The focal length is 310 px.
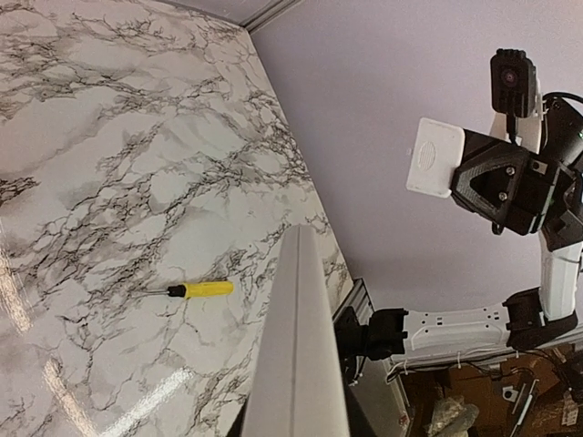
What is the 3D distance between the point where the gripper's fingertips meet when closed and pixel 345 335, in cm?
52.2

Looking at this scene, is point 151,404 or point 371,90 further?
point 371,90

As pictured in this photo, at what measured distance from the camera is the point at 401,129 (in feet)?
2.04

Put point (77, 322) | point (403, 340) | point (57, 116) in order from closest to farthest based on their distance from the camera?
point (77, 322)
point (57, 116)
point (403, 340)

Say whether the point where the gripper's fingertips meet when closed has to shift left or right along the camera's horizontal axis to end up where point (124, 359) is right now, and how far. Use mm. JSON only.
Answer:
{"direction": "left", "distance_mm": 179}

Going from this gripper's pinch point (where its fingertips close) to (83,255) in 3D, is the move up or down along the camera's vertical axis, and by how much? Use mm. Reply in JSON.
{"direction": "up", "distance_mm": 22}

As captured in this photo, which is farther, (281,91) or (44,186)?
(281,91)

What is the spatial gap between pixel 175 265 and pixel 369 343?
360mm

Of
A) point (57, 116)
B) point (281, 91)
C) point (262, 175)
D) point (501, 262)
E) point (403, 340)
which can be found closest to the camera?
point (57, 116)

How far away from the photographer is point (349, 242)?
0.75 m

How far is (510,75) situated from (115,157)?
0.41 metres

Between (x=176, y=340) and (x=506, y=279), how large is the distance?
0.68 meters

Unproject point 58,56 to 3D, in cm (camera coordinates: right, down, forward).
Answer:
(-29.6, -20.9, 26.3)

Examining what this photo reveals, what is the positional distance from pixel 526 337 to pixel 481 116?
0.44 meters

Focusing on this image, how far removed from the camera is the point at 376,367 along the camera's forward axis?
0.71m

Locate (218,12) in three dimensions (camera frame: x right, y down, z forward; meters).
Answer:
(-0.180, -0.485, 0.571)

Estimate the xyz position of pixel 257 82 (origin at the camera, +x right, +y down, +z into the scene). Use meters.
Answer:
(-0.089, -0.316, 0.631)

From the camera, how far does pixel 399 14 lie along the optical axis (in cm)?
54.2

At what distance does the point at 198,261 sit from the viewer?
1.260 feet

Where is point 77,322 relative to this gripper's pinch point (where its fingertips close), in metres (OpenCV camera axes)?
(-0.212, 0.041, 0.142)

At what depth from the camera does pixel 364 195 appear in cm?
70.1

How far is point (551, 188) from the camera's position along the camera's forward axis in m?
0.19

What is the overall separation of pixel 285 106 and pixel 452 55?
0.41 metres

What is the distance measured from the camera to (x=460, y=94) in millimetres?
541

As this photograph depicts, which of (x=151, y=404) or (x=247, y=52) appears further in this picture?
(x=247, y=52)

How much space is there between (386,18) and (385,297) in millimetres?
670

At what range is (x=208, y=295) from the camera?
1.209 feet
